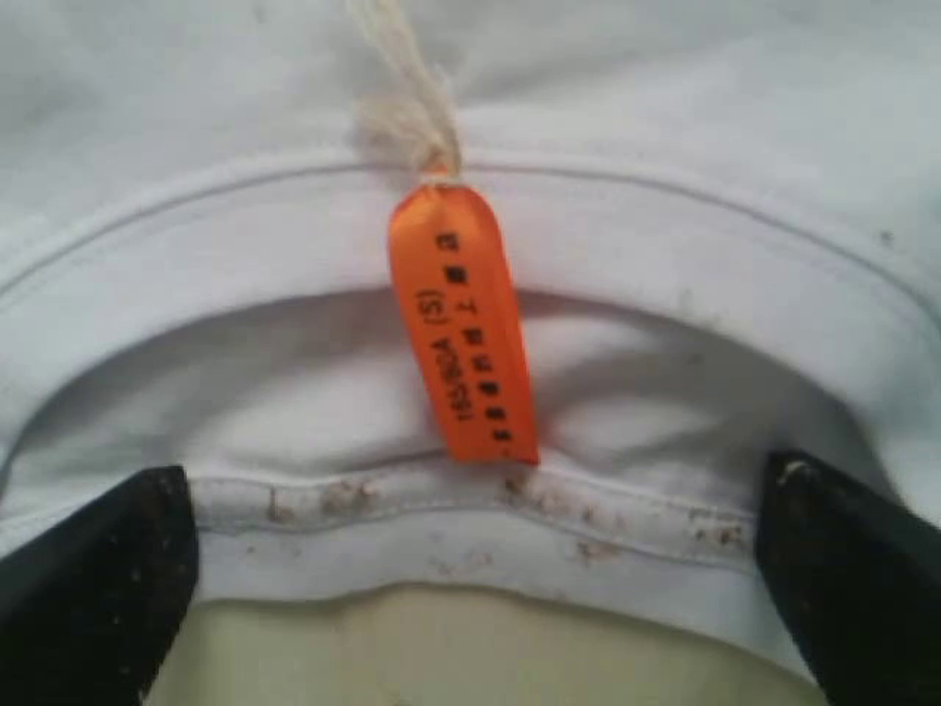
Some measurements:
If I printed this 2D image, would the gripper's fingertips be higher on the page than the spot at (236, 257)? no
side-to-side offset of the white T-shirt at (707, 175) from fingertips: 31 mm right
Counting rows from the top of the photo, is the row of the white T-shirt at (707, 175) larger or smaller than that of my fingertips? smaller
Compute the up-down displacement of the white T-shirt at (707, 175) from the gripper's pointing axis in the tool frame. 55 mm up
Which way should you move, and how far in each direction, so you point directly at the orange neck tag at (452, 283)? 4 mm left, 42 mm up
